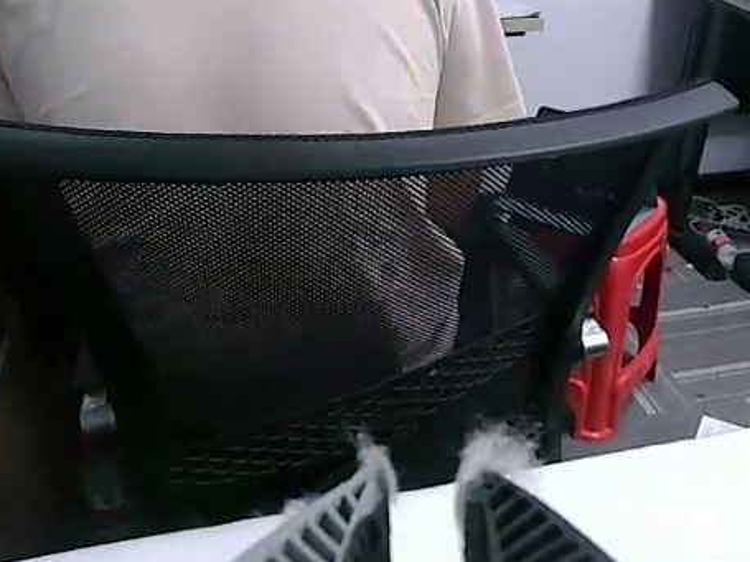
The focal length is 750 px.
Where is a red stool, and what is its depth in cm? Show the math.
Position in the image: (604, 383)
Opposite edges: (593, 440), (665, 203)
Span in pixels = √((665 - 593)² + (440 - 203)²) = 248 px
Physical span ≈ 38.9 cm
Distance = focal length · physical span / span in pixels = 750 · 38.9 / 248 = 117.6 cm
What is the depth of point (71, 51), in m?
0.55
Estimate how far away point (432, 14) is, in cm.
62.8
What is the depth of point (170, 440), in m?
0.61
